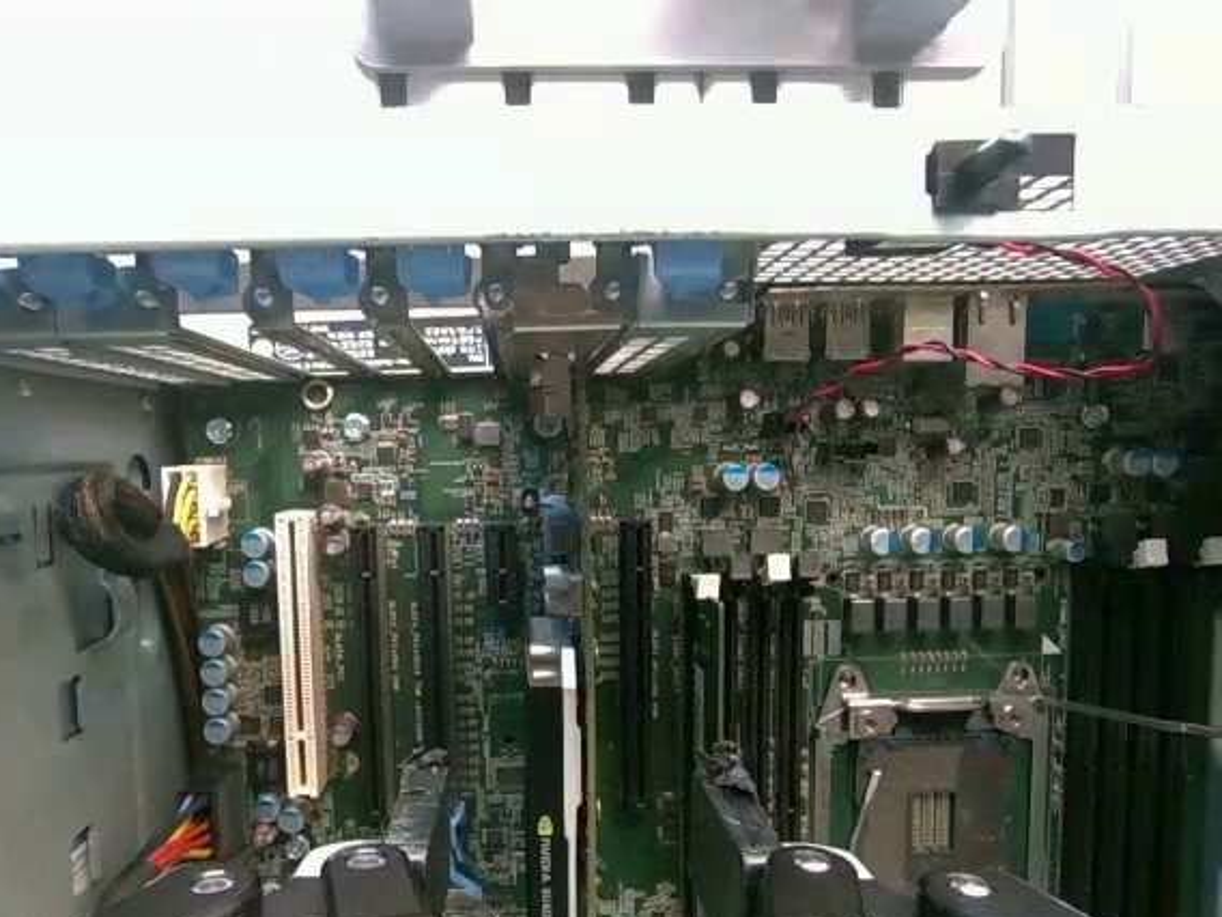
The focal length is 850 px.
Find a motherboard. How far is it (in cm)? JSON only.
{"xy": [771, 558], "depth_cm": 24.6}
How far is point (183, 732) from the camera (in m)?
0.266
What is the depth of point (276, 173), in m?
0.107
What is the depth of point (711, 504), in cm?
26.2
